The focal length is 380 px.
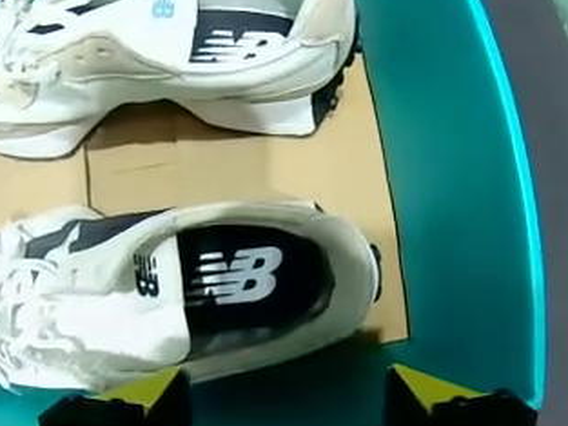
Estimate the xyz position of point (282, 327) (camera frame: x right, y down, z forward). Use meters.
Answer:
(-0.001, 0.059, 0.192)

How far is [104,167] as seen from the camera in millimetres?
246

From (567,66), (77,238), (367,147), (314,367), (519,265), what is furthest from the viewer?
(567,66)

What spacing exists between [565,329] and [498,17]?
1.038ft

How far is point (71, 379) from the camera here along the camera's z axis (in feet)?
0.471

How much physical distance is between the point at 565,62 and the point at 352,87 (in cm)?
27.4

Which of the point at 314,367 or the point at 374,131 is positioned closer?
the point at 314,367

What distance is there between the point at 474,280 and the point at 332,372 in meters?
0.097

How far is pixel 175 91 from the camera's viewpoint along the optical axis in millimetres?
177

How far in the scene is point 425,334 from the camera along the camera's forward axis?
232 millimetres

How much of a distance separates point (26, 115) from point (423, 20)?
0.748 ft

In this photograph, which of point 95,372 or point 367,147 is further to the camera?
point 367,147

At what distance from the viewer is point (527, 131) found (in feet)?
0.983

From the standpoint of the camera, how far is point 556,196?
0.298 metres

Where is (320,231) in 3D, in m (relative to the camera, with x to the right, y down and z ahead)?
(0.015, 0.007, 0.157)

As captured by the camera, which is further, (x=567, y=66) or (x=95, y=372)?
(x=567, y=66)

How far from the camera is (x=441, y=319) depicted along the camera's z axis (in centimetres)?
21.0

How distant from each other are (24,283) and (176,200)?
0.382 feet

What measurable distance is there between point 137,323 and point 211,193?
0.116 m

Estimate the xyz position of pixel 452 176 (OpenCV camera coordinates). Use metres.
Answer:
(0.086, -0.019, 0.184)

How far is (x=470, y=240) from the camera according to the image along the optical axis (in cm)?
17.4

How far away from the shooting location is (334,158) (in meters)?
0.264

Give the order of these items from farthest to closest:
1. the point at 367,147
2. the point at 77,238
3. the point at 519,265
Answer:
the point at 367,147 > the point at 77,238 > the point at 519,265
